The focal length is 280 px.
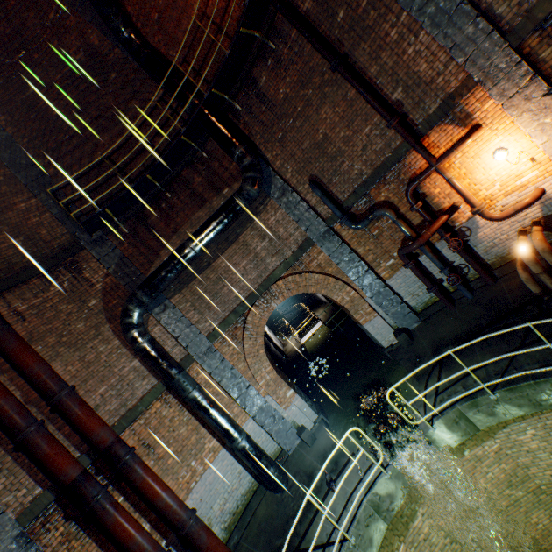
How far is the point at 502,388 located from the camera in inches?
218

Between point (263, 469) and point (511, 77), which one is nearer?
point (511, 77)

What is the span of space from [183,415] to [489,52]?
36.7ft

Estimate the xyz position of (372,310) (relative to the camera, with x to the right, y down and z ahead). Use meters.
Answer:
(3.23, 1.15, 9.30)

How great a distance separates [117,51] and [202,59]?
8.70ft

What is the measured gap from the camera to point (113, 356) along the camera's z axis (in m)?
8.17

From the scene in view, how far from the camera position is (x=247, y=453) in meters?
8.00

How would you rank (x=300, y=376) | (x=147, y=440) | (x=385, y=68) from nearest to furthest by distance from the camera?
(x=385, y=68) < (x=147, y=440) < (x=300, y=376)

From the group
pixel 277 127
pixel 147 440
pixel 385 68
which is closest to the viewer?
pixel 385 68

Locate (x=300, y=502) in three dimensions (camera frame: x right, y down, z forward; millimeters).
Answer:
(634, 5918, 7300)

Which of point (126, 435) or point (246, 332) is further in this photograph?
point (246, 332)

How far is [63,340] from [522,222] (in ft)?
40.5

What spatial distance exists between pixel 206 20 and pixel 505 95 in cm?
801

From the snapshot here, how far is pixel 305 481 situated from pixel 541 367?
20.7ft

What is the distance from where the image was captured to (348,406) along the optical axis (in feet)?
31.9

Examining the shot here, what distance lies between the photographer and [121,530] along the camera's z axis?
235 inches

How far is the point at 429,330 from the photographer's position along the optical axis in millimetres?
8564

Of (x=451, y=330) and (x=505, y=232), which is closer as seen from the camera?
(x=505, y=232)

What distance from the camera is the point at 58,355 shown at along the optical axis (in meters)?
7.57

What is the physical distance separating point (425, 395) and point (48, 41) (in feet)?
47.5

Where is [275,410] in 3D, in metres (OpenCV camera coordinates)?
(-0.01, 4.34, 9.03)

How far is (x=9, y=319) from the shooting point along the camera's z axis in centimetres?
742

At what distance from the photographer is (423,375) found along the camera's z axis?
25.0 feet
